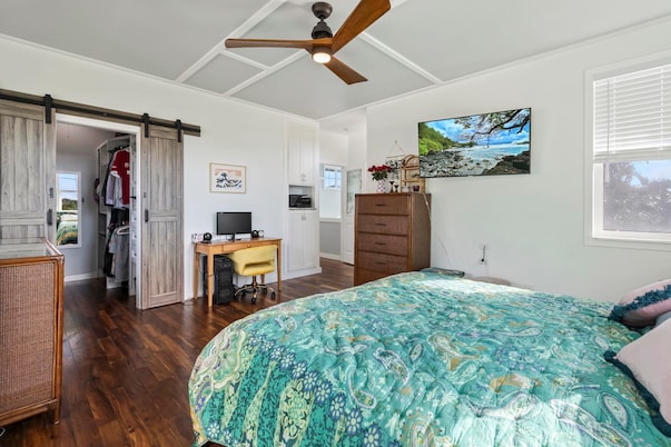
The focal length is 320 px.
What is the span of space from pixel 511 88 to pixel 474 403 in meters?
3.38

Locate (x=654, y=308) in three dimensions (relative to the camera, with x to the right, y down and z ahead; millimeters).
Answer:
(1291, 343, 1273)

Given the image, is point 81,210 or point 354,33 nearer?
point 354,33

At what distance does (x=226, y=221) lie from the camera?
4391 mm

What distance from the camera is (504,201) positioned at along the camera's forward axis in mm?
3335

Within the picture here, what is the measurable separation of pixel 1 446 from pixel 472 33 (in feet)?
13.4

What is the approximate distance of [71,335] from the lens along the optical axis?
2995 millimetres

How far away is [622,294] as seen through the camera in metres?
2.69

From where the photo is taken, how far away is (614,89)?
2.70 meters

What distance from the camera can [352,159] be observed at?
22.5 feet

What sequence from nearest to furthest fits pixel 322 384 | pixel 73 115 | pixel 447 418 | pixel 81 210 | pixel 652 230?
1. pixel 447 418
2. pixel 322 384
3. pixel 652 230
4. pixel 73 115
5. pixel 81 210

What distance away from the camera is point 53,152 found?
3.16 metres

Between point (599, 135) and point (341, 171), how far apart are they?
493cm

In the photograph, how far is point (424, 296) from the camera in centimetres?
190

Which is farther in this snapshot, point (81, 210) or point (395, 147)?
point (81, 210)

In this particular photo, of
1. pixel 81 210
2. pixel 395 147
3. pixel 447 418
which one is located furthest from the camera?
pixel 81 210

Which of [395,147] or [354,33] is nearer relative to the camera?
[354,33]

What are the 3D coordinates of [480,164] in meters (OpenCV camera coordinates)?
(1.58, -0.65, 3.43)

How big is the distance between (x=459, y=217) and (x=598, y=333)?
2461 mm

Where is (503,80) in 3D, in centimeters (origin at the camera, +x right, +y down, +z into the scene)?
(178, -151, 331)

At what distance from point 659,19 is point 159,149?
16.2ft

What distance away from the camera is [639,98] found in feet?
8.53

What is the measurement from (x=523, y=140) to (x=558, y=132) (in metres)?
0.29
